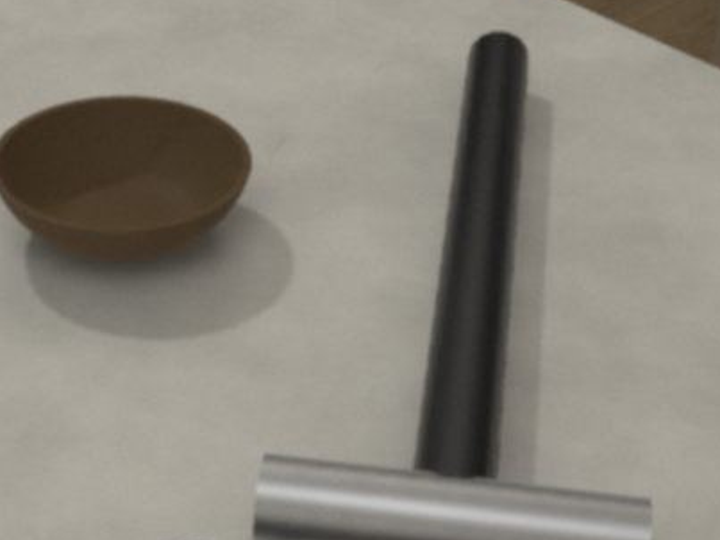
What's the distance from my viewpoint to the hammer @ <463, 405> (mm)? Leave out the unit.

559

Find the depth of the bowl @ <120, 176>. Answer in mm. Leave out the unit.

695

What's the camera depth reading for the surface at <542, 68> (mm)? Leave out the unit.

794

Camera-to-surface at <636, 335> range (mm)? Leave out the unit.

638

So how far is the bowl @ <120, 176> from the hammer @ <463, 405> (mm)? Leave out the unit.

197

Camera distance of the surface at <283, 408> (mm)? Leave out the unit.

594

